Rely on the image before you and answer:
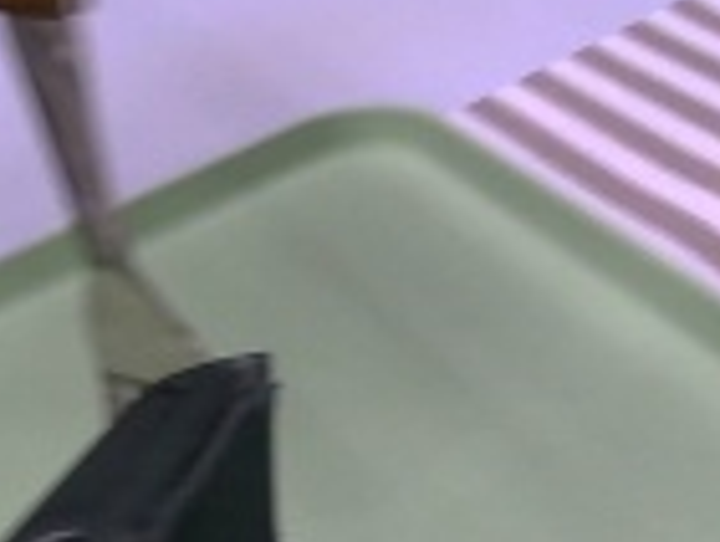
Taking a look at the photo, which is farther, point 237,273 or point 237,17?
point 237,17

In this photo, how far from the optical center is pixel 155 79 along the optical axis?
1.385ft

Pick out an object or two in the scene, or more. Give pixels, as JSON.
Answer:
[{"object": "fork", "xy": [63, 120]}]

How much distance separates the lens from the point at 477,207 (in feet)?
1.04

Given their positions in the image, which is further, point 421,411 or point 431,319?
point 431,319

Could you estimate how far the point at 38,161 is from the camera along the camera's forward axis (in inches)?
15.29

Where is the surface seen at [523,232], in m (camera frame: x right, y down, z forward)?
(0.045, -0.010, 0.303)

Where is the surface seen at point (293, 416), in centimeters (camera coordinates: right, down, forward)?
(-1.5, 3.5, 26.6)

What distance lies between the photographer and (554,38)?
39.4 cm

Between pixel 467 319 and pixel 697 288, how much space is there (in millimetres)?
58

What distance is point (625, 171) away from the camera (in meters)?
0.32

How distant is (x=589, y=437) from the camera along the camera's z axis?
0.24m

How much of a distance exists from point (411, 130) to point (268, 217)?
0.169 ft

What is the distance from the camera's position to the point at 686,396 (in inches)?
9.61

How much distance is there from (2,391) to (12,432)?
1.6cm

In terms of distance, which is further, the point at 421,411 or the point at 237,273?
the point at 237,273

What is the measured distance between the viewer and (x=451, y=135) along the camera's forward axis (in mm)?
331

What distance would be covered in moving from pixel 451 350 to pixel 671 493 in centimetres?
7.0
